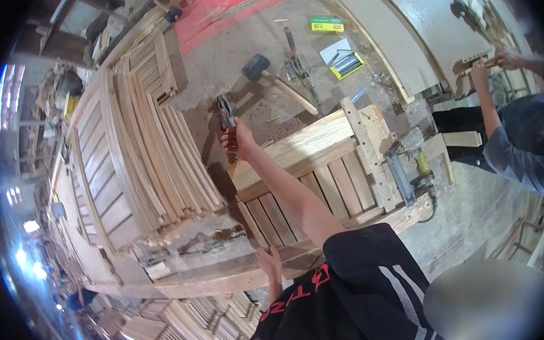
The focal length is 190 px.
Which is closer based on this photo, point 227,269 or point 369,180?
point 369,180

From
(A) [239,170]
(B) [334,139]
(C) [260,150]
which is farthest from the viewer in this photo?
(A) [239,170]

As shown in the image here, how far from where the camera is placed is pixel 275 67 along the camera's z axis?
60.8cm

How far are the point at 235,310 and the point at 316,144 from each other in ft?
4.898

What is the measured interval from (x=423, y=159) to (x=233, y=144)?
24.46 inches

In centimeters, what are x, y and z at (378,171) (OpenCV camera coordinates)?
(35.0, 0.6, 55.4)

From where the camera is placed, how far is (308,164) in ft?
1.964

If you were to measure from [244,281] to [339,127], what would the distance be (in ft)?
2.255

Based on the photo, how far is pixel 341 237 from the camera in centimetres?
28.8

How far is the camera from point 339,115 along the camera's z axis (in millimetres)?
559

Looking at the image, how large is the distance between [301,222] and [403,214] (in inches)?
17.44

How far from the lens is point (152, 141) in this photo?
1.340 ft

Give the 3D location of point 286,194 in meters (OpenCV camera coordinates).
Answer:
(0.030, 0.052, 0.394)

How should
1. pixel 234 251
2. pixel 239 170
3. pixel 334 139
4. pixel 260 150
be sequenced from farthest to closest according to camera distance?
pixel 234 251
pixel 239 170
pixel 334 139
pixel 260 150

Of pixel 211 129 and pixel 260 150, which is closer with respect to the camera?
pixel 260 150

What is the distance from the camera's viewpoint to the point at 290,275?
0.648 metres

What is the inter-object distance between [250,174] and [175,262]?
25.37 inches

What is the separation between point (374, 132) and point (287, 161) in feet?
0.993

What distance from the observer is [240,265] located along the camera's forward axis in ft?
2.394

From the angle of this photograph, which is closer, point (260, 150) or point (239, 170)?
point (260, 150)

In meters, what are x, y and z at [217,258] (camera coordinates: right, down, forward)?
(-0.242, 0.383, 0.742)

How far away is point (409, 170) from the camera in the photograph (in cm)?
54.6

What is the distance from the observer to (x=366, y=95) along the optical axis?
0.566m
